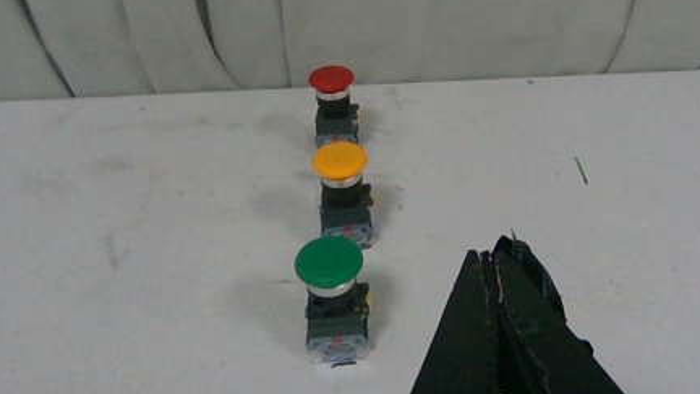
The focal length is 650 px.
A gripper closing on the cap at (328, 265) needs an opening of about 1.4 inches.
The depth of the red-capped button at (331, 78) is 21.1 inches.
